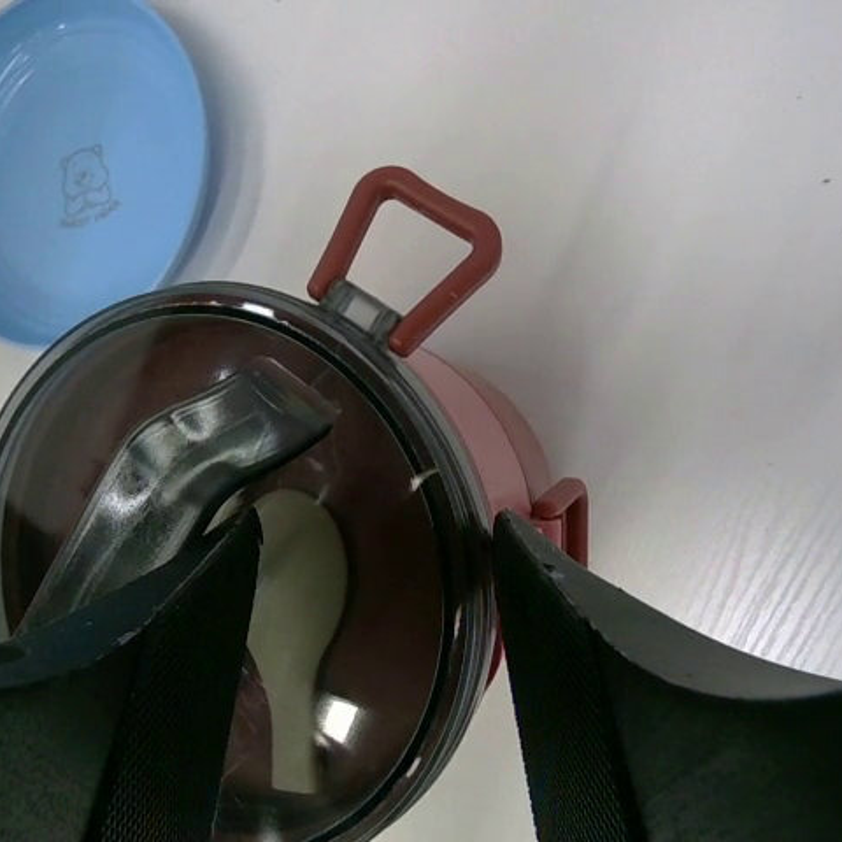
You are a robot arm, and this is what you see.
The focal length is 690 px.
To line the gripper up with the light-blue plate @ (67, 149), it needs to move 0.181 meters to the left.
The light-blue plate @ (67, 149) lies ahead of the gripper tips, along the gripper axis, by 0.295 meters.
